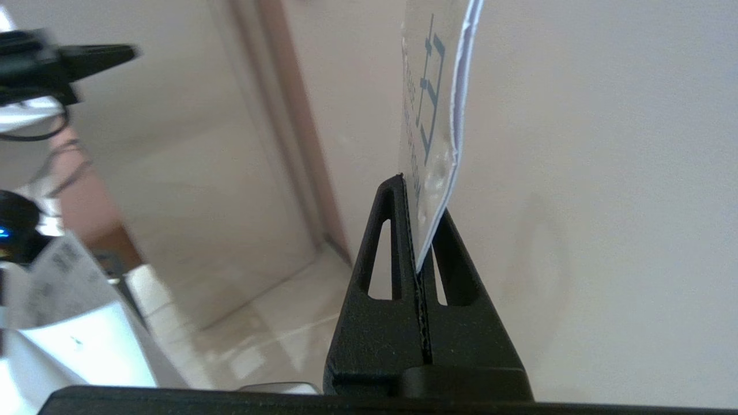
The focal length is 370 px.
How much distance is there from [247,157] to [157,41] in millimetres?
320

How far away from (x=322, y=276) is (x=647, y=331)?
3.018ft

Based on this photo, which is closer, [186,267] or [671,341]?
[671,341]

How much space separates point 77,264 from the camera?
12.27 inches

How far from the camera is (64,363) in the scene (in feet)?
0.736

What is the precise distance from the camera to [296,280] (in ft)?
3.872

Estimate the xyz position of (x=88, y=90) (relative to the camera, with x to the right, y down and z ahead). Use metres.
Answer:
(-0.544, -0.230, 0.705)

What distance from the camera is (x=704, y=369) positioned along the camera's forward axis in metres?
0.317

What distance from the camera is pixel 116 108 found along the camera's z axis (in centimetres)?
74.4

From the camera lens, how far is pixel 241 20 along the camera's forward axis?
81.1 cm

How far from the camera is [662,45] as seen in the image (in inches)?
8.70

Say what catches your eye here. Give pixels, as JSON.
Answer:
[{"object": "sign", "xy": [433, 104]}]

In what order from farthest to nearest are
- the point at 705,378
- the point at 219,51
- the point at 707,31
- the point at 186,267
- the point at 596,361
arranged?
the point at 186,267
the point at 219,51
the point at 596,361
the point at 705,378
the point at 707,31

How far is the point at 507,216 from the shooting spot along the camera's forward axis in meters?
0.411

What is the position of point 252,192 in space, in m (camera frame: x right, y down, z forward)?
(-0.323, -0.045, 1.006)

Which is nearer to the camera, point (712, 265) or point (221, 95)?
point (712, 265)

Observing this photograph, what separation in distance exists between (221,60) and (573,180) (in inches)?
30.61

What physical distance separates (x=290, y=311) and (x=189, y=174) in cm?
48.7
